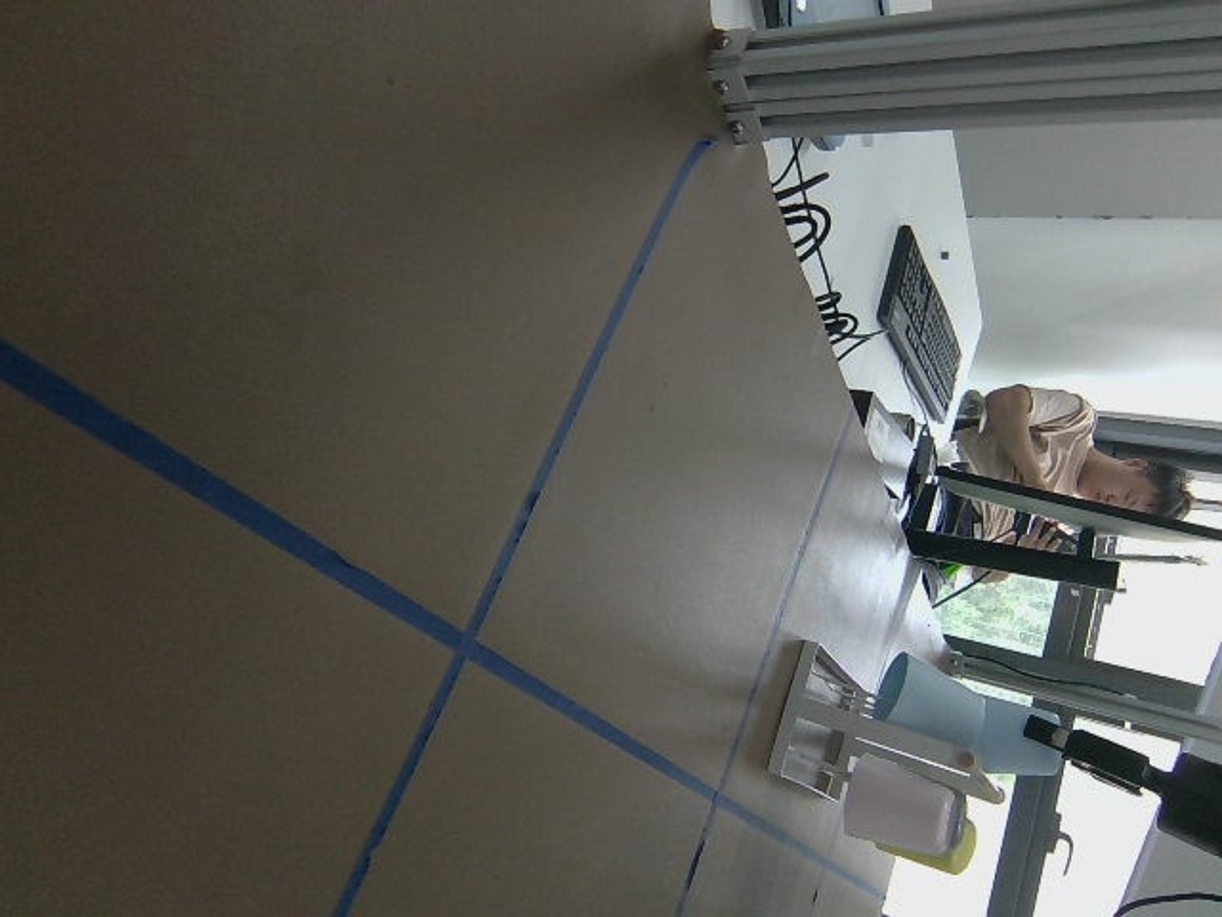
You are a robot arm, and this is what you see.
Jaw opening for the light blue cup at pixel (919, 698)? Looks like 5.8cm.
